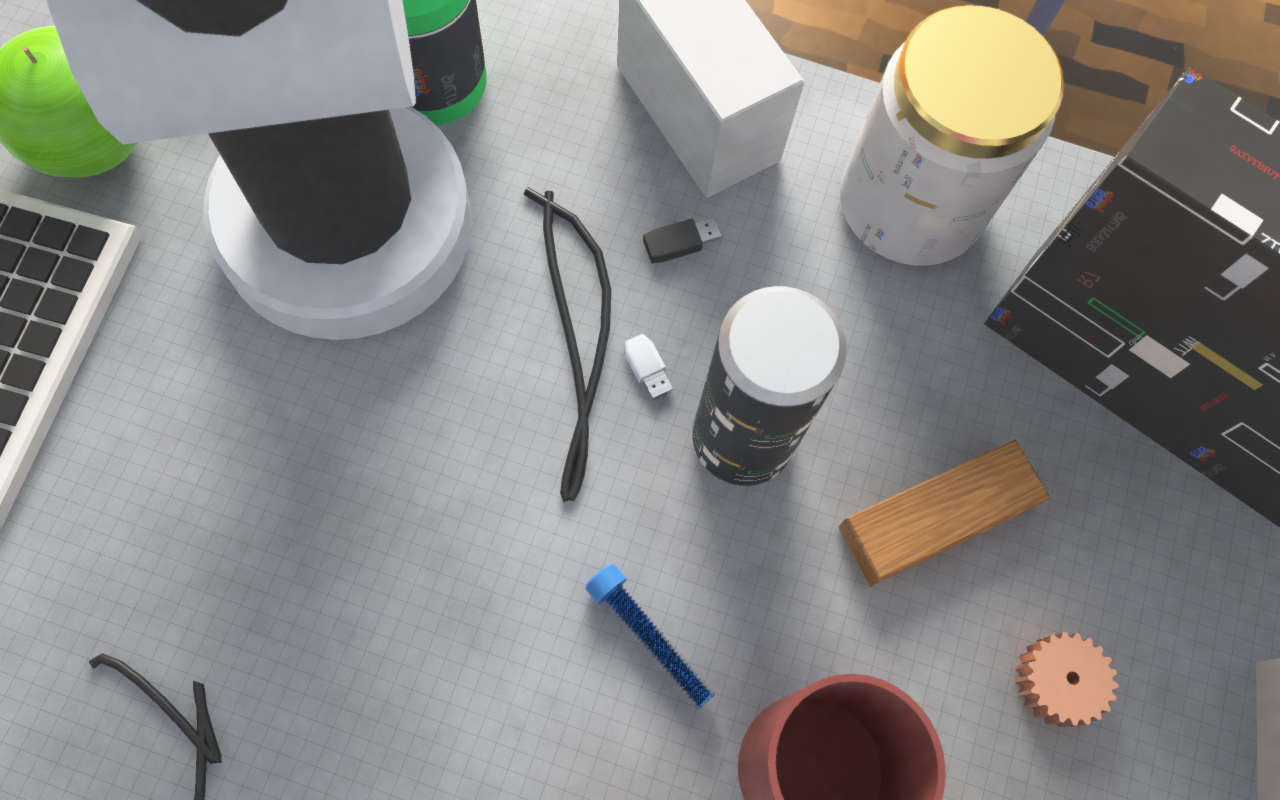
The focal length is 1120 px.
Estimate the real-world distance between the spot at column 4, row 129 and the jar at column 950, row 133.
About 46.5cm
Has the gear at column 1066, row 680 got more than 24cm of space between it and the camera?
Yes
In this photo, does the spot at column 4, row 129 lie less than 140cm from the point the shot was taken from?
Yes
